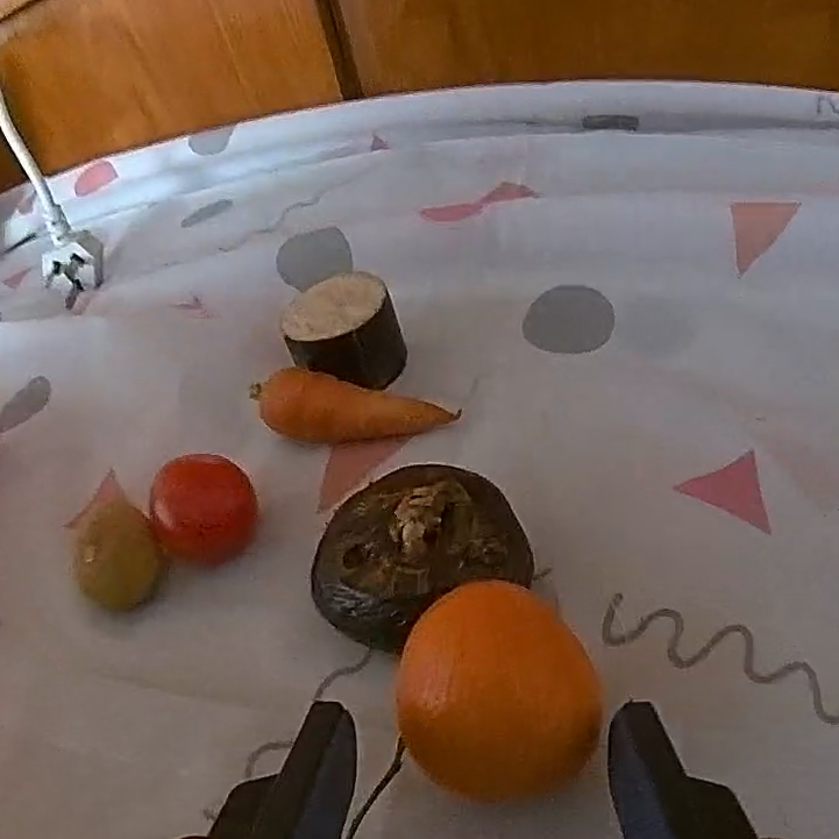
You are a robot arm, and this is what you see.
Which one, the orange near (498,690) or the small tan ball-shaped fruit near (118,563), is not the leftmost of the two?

the orange

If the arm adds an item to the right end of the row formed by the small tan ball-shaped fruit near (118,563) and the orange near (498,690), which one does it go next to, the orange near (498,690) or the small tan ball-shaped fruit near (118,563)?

the orange

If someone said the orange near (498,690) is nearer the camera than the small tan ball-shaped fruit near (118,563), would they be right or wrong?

right

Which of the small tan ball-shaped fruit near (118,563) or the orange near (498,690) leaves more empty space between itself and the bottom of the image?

the small tan ball-shaped fruit

